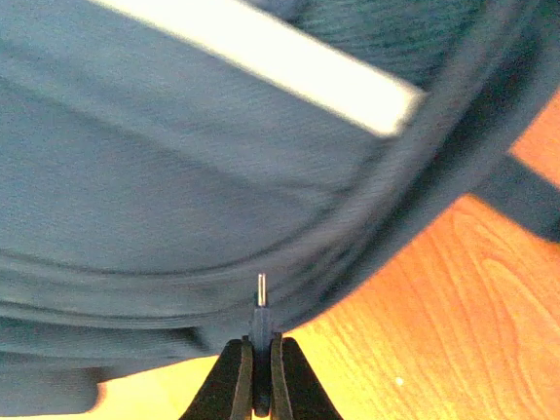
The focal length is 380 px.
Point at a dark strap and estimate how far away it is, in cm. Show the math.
Pixel: (514, 189)
Opposite edges: (516, 221), (546, 180)
Apparent span = sqrt((546 - 516)^2 + (221 - 180)^2) = 51 px
Real span ≈ 2.2 cm
Distance = focal length * real span / apparent span = 380 * 2.2 / 51 = 16.4 cm
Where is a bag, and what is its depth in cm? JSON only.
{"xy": [91, 206], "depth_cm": 14.8}
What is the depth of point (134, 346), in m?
0.17
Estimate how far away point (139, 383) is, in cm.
17.0
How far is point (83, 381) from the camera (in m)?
0.17
